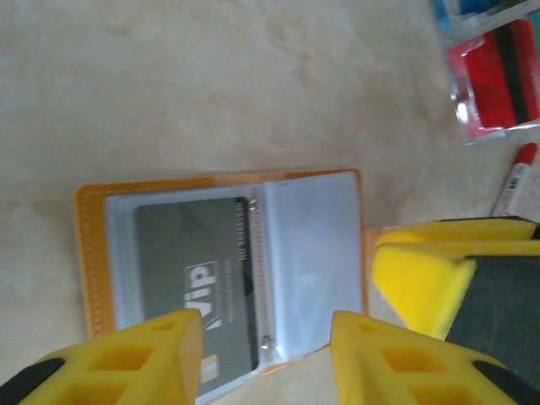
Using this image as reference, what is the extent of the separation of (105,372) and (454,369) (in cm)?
6.4

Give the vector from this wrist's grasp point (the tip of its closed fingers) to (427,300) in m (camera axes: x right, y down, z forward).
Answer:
(0.054, -0.002, 0.017)

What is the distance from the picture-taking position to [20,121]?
4.54 inches

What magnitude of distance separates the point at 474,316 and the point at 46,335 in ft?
0.479

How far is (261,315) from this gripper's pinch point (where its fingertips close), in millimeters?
72

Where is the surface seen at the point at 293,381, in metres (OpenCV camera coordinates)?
(0.016, 0.100, 0.187)

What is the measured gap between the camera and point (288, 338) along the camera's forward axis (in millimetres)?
172

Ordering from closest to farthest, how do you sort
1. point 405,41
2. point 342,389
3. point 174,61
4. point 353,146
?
point 342,389 < point 174,61 < point 353,146 < point 405,41

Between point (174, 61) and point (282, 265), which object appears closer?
point (174, 61)

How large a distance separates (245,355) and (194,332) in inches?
3.31

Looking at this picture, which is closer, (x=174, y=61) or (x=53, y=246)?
(x=53, y=246)

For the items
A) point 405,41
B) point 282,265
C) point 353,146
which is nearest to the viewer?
point 282,265

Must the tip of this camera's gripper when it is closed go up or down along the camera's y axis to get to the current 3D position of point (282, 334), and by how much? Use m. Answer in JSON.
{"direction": "down", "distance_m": 0.032}

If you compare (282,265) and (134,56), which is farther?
(282,265)

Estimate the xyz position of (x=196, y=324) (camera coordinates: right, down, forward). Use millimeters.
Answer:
(-18, 31, 85)

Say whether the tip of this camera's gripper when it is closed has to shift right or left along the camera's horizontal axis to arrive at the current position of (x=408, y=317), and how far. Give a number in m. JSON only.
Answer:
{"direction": "right", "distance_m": 0.051}

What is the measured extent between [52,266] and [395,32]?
26.4 centimetres

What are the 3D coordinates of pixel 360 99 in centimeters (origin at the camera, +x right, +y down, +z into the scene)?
(6.5, -7.2, 22.3)

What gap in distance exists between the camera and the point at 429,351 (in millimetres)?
69

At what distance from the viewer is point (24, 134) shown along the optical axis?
0.116 meters

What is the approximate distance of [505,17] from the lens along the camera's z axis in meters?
0.261

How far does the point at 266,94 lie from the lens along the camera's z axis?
0.581 feet

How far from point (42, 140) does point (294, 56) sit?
135 mm

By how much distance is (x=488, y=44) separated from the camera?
0.891 ft

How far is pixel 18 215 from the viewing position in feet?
0.377

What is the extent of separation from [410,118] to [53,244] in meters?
0.249

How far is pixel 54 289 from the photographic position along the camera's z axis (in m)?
0.121
